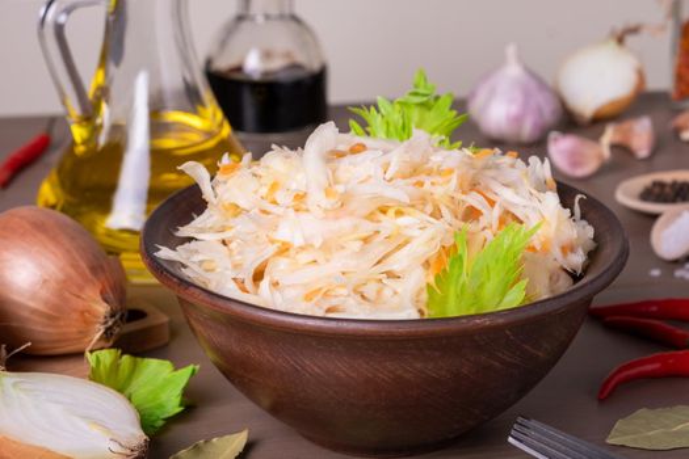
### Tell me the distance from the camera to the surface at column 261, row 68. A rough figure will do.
Close to 977 millimetres.

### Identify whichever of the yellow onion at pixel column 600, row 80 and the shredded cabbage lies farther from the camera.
The yellow onion is deeper.

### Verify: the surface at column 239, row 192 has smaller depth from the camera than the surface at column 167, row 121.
yes

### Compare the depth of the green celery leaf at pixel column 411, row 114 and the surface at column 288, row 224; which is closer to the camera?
The surface at column 288, row 224, it seems.

